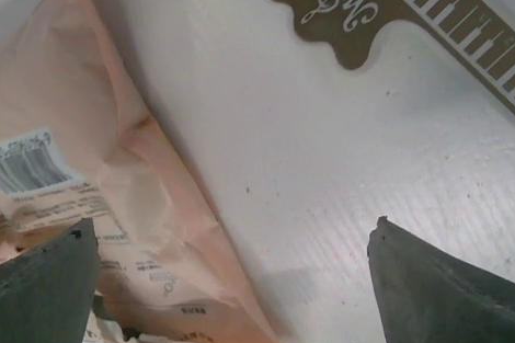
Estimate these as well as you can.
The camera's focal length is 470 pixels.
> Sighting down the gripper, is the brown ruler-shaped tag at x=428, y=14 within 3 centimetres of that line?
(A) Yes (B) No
(B) No
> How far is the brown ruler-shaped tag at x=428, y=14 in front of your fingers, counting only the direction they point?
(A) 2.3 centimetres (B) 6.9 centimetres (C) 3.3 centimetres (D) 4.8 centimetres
(D) 4.8 centimetres
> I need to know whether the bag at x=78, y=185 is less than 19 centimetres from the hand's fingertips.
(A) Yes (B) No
(A) Yes
